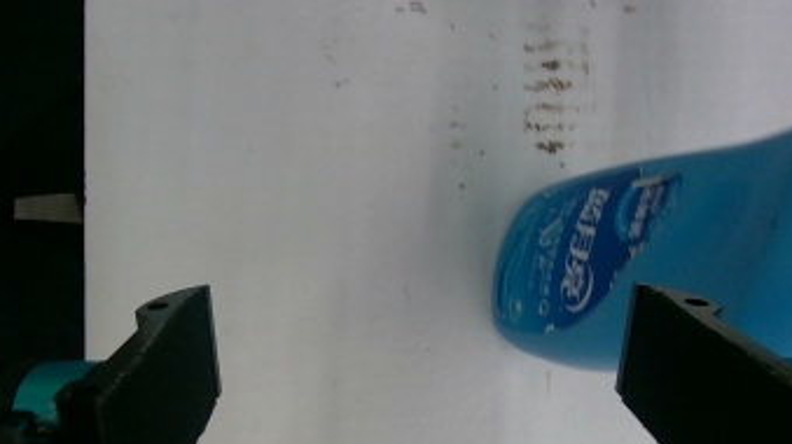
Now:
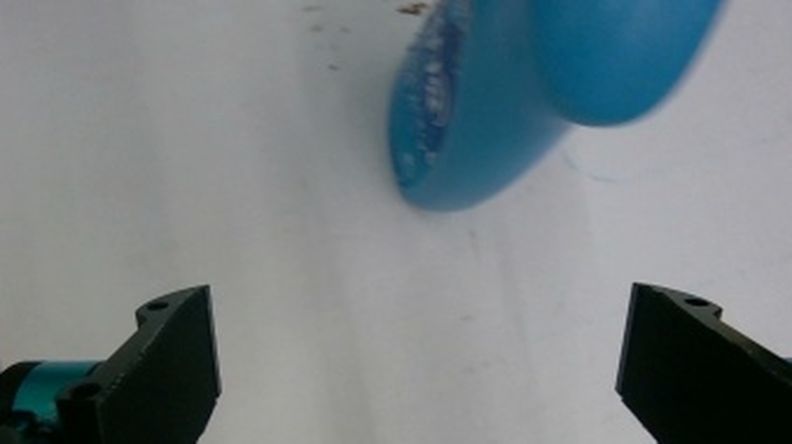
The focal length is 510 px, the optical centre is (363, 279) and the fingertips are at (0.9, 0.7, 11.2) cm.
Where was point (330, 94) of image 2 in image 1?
[452, 211]
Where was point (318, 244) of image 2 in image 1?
[406, 352]
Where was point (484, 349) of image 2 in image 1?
out of view
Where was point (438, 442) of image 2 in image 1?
out of view
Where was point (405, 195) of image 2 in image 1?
[501, 328]
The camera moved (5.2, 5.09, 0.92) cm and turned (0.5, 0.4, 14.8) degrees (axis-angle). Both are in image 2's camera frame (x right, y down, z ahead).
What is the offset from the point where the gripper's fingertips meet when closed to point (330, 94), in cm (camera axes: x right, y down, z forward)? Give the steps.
In image 1: (452, 211)
Lens distortion: small
With the camera's turn undone = (452, 211) rotated by (-0.5, -0.4, -14.8) degrees = (429, 196)
Parallax in y = 196 − 94 = 102 px
Pixels from centre = 196 − 279 = -83 px
Depth = (focal length × move down − pixels from centre × move ahead) / parallax = (510 × 5.09 − (-83) × 0.92) / 102 = (2595.9 − (-76.36)) / 102 = 2672.26 / 102 = 26.2 cm
Right of the camera = (x − centre x) × depth / focal length = (330 − 363) × 26.2 / 510 = -1.7 cm
Down from the camera = (y − centre y) × depth / focal length = (94 − 279) × 26.2 / 510 = -9.5 cm
From the fingertips = (right, down, depth) − fingertips = (-1.7, -9.5, 26.2) − (0.9, 0.7, 11.2) = (-2.6, -10.2, 15.0) cm
Between the fingers? no
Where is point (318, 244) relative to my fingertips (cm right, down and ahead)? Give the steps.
In image 1: (406, 352)
Lens distortion: small
With the camera's turn undone = (406, 352) rotated by (-0.5, -0.4, -14.8) degrees = (420, 343)
Parallax in x = 420 − 318 = 102 px
Pixels from centre = 420 − 363 = 57 px
Depth = (focal length × move right − pixels from centre × move ahead) / parallax = (510 × 5.2 − 57 × 0.92) / 102 = (2652 − 52.44) / 102 = 2599.56 / 102 = 25.5 cm
Right of the camera = (x − centre x) × depth / focal length = (318 − 363) × 25.5 / 510 = -2.2 cm
Down from the camera = (y − centre y) × depth / focal length = (244 − 279) × 25.5 / 510 = -1.8 cm
From the fingertips = (right, down, depth) − fingertips = (-2.2, -1.8, 25.5) − (0.9, 0.7, 11.2) = (-3.1, -2.5, 14.3) cm
Between the fingers? no
